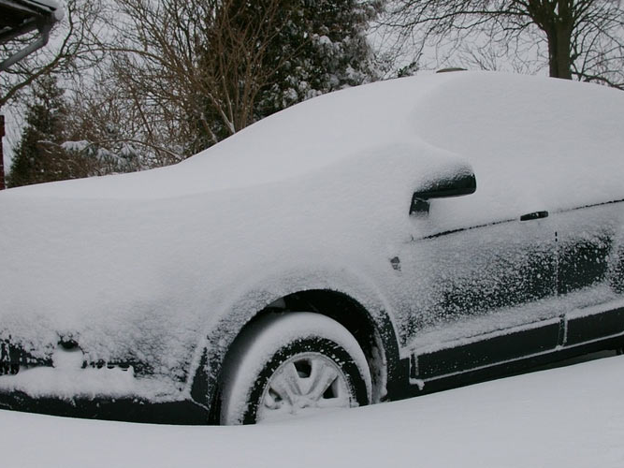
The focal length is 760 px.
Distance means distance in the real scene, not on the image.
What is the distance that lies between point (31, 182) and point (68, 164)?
21.0ft

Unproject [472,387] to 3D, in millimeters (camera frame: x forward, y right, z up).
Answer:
(3433, 735, -698)

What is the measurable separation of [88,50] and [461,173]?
20.9m

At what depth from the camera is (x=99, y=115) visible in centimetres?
2064

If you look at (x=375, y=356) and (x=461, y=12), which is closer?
(x=375, y=356)

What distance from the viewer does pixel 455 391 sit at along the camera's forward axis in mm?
3358

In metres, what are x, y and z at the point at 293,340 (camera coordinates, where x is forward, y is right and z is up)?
(2.91, -0.07, -0.41)

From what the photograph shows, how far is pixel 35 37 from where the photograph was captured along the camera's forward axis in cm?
2100

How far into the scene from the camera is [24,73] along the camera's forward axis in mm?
24907

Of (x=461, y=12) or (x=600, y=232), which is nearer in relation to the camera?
(x=600, y=232)

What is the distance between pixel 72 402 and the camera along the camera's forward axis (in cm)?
278

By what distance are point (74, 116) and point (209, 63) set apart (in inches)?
495

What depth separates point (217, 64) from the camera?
44.2 feet

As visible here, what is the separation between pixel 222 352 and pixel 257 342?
14 cm

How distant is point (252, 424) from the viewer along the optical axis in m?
2.82

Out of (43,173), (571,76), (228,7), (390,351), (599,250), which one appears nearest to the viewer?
(390,351)

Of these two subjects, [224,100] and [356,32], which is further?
[356,32]

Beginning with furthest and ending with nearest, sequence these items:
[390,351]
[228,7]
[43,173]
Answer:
[43,173]
[228,7]
[390,351]

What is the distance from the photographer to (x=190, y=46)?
13.2m

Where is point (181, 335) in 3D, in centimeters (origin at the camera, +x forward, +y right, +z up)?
(280, -48, -37)

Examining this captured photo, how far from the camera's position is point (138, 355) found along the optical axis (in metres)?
2.78

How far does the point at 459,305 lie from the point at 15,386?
1.93 metres

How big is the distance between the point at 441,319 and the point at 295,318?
0.81 meters
